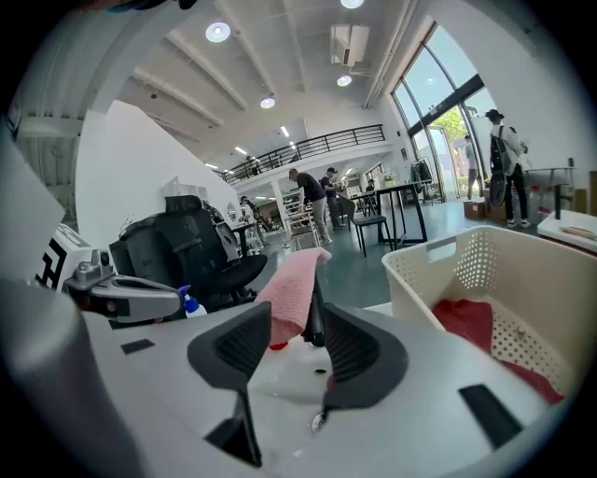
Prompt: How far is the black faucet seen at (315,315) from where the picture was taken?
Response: 21.5 centimetres

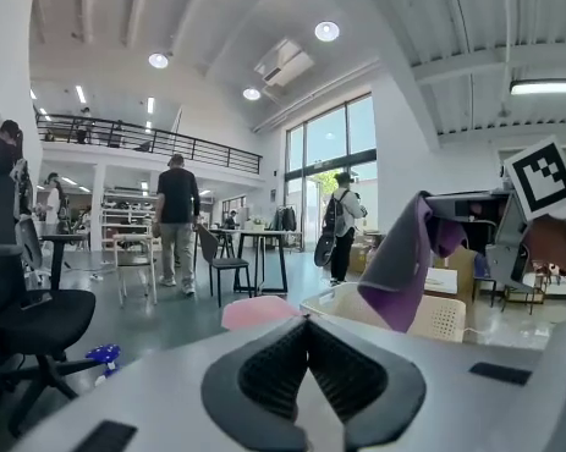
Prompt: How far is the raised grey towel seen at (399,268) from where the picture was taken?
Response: 19.1 centimetres

